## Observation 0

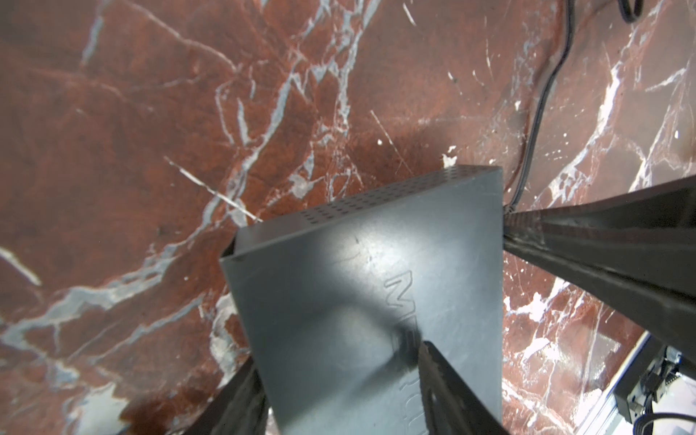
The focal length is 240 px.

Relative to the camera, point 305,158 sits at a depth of 8.9 cm.
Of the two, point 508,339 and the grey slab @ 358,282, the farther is point 508,339.
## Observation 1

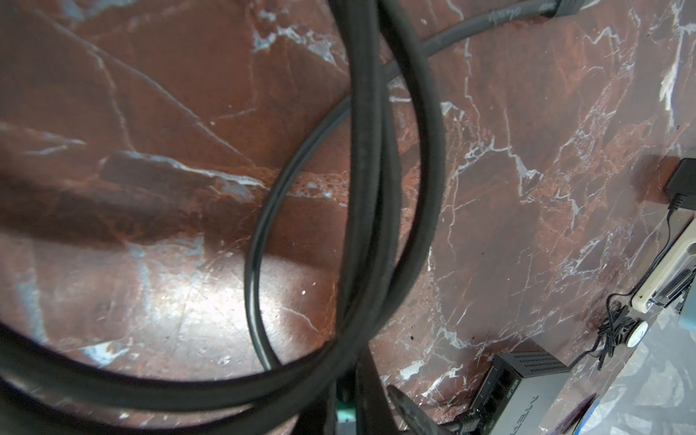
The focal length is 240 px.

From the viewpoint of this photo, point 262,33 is 8.2 cm away.
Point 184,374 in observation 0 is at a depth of 8.7 cm.
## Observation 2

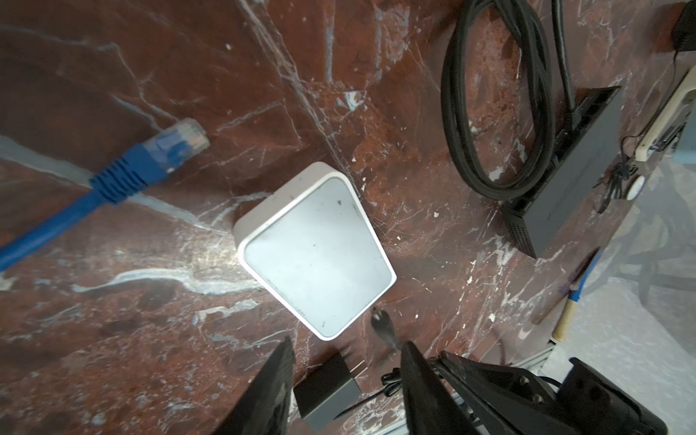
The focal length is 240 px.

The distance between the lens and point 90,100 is 9.3 cm.
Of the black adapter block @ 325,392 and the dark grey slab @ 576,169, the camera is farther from the dark grey slab.
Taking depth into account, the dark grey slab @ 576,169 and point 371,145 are 25.8 cm apart.
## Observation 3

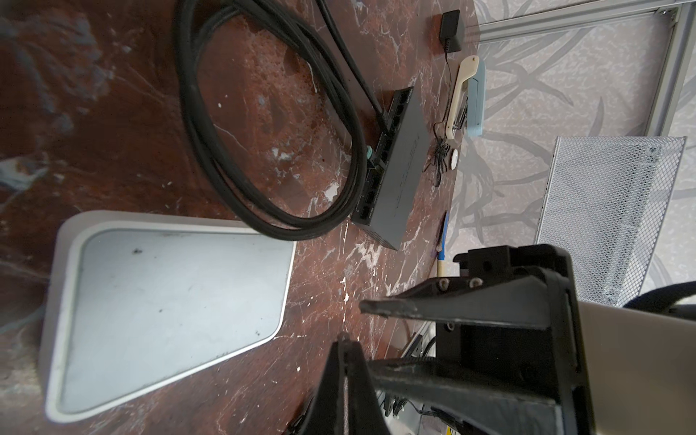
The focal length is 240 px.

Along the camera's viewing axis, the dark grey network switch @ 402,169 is 28.9 cm out.
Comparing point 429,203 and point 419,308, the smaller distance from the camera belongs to point 419,308.
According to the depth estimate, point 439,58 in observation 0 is 10.2 cm from the camera.
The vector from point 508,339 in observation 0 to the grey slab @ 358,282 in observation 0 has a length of 14.6 cm.
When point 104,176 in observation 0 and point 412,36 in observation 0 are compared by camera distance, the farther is point 412,36 in observation 0.
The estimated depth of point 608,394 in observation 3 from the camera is 10.2 cm.
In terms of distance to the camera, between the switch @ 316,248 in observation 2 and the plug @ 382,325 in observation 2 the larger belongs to the plug.
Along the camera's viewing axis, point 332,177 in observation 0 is 9.4 cm out.
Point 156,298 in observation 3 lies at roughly 10.2 cm from the camera.
